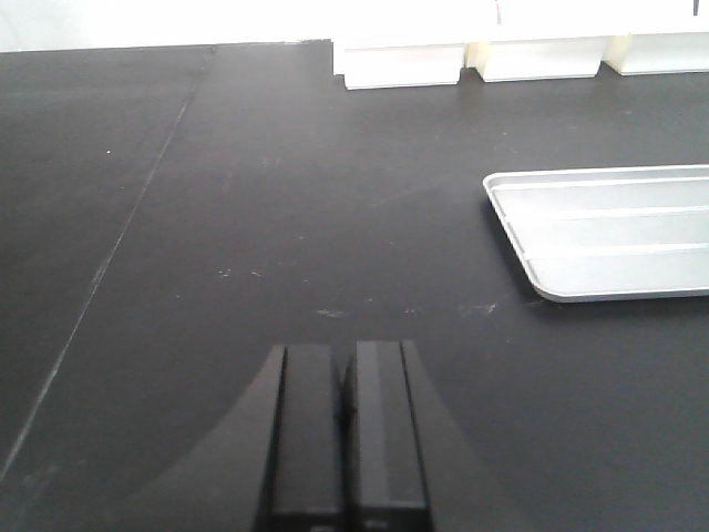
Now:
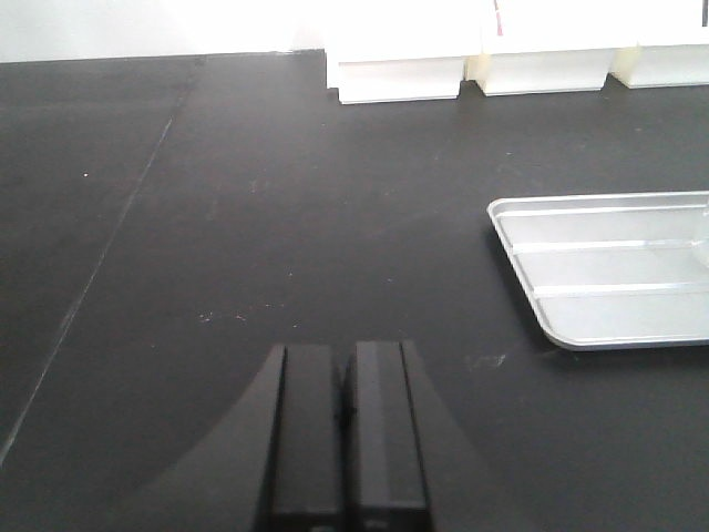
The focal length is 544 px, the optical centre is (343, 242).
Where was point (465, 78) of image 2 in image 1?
[465, 65]
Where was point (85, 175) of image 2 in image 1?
[108, 152]
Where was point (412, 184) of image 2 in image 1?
[414, 160]
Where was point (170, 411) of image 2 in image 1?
[194, 349]
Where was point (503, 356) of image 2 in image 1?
[493, 305]
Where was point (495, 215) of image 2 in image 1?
[490, 188]
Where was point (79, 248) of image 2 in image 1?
[105, 215]
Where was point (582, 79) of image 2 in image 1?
[576, 66]
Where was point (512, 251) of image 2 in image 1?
[505, 219]
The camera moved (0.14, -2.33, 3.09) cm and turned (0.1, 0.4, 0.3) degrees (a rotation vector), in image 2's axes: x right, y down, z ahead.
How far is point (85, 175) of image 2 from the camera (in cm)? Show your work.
Same point in image 1: (108, 152)
Lens distortion: small
Without the rotation = (108, 152) rotated by (-0.1, -0.4, -0.3) degrees = (103, 154)
Disparity in y = 154 - 175 = -21 px
Pixels from centre = 154 - 242 = -88 px
Depth = (focal length * move down - pixels from centre * move ahead) / disparity = (544 * (-2.33) - (-88) * 3.09) / (-21) = (-1267.52 - (-271.92)) / (-21) = -995.6 / (-21) = 47.4 cm
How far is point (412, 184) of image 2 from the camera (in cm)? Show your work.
Same point in image 1: (414, 160)
Lens distortion: small
Without the rotation = (414, 160) rotated by (-0.1, -0.4, -0.3) degrees = (410, 161)
Disparity in y = 161 - 184 = -23 px
Pixels from centre = 161 - 242 = -81 px
Depth = (focal length * move down - pixels from centre * move ahead) / disparity = (544 * (-2.33) - (-81) * 3.09) / (-23) = (-1267.52 - (-250.29)) / (-23) = -1017.23 / (-23) = 44.2 cm
